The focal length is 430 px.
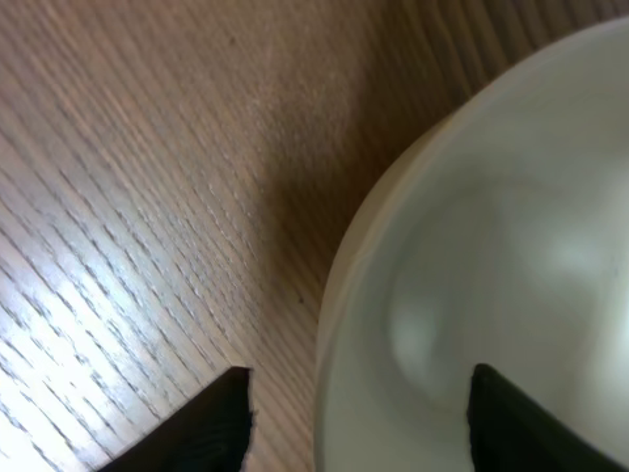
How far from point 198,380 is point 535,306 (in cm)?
12.9

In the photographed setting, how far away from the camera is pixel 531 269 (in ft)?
0.524

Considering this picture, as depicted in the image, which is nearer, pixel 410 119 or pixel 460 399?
pixel 410 119

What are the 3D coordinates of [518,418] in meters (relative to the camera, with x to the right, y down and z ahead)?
(0.033, 0.029, 0.066)

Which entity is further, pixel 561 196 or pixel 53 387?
pixel 561 196

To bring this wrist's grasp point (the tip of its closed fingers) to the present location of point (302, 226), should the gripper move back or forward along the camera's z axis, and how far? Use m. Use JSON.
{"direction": "forward", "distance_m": 0.045}

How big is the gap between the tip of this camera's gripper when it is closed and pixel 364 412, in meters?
0.068

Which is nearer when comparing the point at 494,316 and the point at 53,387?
the point at 53,387

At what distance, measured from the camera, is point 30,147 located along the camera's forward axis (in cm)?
12.3

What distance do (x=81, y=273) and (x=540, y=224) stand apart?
0.520 feet

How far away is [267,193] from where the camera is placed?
137 millimetres

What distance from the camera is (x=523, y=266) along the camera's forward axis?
0.159m

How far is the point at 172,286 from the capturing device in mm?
136

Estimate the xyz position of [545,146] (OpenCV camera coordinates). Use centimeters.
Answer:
(8.1, -3.2, 14.3)

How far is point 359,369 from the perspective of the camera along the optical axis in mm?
153

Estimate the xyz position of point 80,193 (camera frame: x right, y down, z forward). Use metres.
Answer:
(-0.067, -0.012, 0.127)

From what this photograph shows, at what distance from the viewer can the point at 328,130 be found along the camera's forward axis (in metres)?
0.137

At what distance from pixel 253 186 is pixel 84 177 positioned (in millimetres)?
47

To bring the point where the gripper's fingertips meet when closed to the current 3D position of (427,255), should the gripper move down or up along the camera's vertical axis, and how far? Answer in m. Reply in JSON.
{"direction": "up", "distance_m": 0.027}

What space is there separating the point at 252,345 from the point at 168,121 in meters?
0.075

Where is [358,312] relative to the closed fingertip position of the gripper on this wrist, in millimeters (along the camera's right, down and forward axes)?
(9, -7, 54)

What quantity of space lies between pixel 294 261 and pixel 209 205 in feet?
0.106

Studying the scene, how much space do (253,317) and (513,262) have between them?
0.099 m

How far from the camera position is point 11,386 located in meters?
0.132

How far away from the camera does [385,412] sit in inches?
6.21
